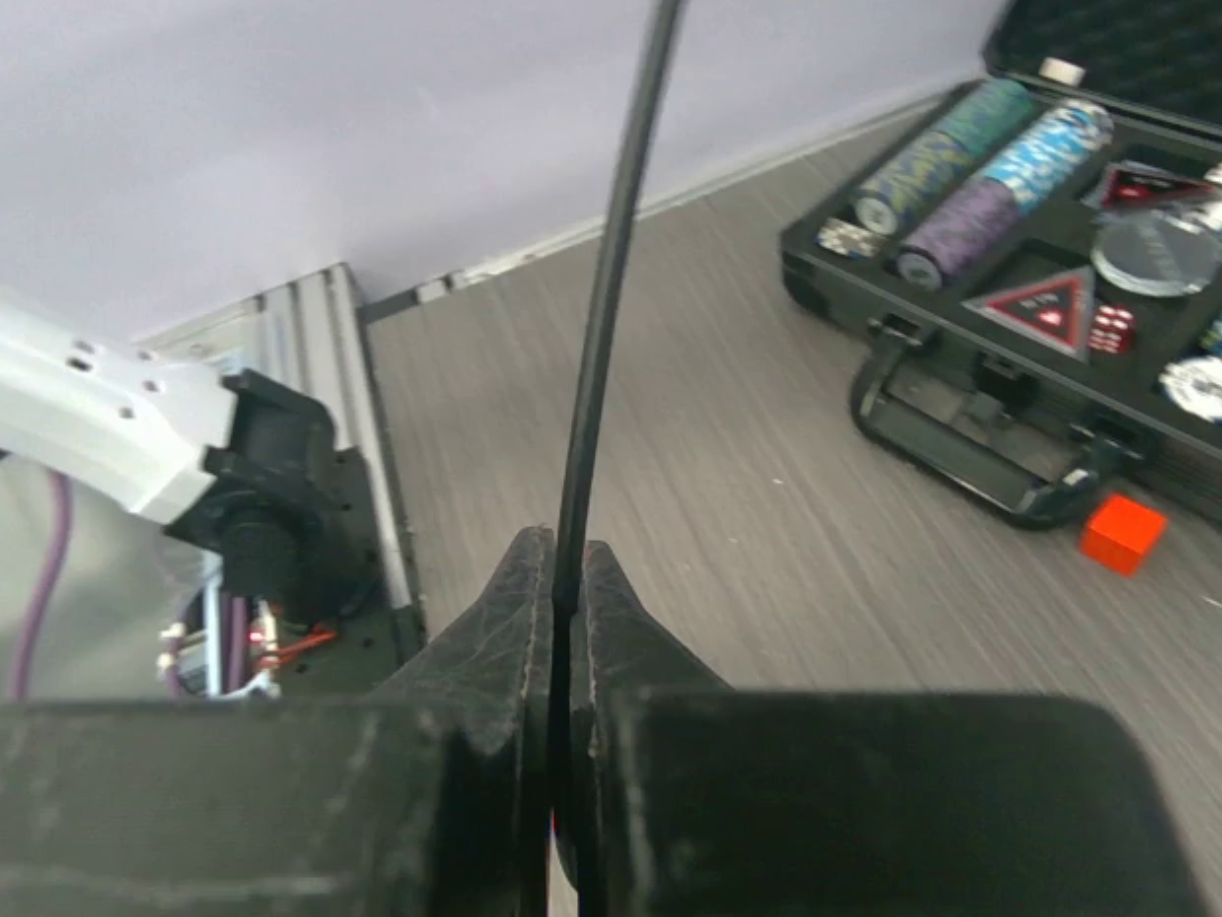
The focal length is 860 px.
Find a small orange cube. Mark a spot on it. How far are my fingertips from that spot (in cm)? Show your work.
Where the fingertips would meet: at (563, 558), depth ≈ 14.9 cm
Small orange cube: at (1122, 531), depth ≈ 40.0 cm
Ahead = object depth − fingertip depth = 40.0 − 14.9 = 25.1 cm
Right of the fingertips ≈ 25.9 cm
Down from the fingertips ≈ 1.8 cm
Distance = √(ahead² + right² + down²) = √(25.1² + 25.9² + 1.8²) = 36.1 cm
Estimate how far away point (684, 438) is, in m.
0.524
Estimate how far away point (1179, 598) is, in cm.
39.9
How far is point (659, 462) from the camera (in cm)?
51.8
